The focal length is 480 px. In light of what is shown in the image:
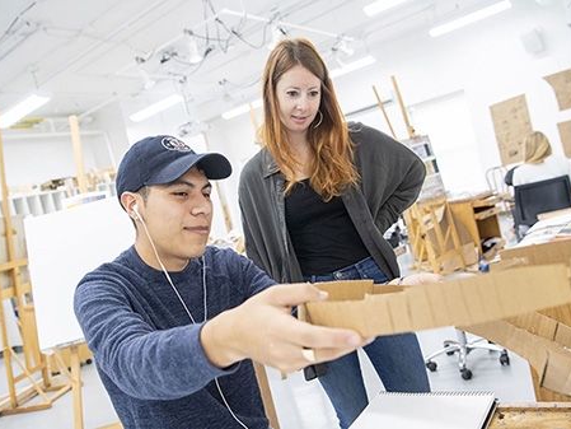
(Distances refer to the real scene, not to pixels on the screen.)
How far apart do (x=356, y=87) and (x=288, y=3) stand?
3531 mm

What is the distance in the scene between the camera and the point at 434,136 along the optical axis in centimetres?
893

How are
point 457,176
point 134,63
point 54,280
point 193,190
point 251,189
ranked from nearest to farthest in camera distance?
point 193,190
point 251,189
point 54,280
point 134,63
point 457,176

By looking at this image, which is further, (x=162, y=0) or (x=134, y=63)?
(x=134, y=63)

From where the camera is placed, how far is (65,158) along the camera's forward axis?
928cm

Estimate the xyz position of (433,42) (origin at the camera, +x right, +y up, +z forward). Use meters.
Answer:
(2.62, 3.05, 8.47)

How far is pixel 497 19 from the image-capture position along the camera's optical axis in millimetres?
7773

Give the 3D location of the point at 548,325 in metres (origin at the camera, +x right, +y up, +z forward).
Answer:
(0.38, -0.16, 0.69)

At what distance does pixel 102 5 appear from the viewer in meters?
5.22

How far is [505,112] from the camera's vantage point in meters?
7.92

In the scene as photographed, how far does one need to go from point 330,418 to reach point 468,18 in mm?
5958

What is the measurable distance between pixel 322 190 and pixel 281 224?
17cm

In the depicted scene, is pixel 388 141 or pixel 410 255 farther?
pixel 410 255

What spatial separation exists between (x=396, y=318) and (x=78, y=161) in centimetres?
220

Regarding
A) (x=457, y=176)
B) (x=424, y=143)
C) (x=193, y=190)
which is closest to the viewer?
(x=193, y=190)

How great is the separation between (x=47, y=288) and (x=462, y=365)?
7.04ft

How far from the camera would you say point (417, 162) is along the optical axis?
5.46ft

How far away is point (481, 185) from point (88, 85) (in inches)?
271

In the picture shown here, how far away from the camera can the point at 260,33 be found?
7.09m

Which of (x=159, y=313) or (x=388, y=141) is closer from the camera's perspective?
(x=159, y=313)

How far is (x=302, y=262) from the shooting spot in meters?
1.52

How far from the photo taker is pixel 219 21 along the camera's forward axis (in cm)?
586

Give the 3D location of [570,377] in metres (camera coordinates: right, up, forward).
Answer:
(0.38, -0.22, 0.63)
